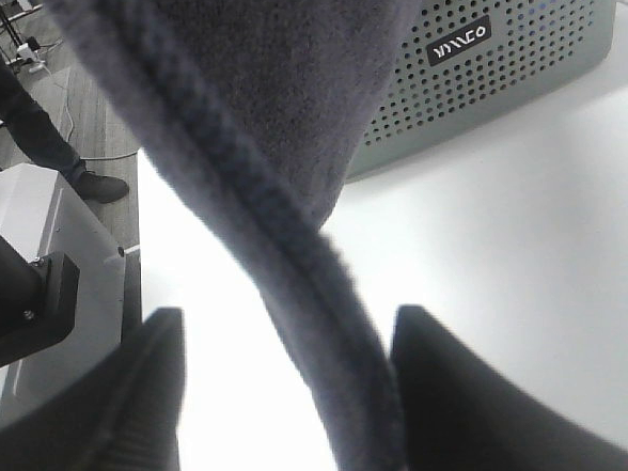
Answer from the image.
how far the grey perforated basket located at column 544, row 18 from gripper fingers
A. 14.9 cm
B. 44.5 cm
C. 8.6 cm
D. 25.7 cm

B. 44.5 cm

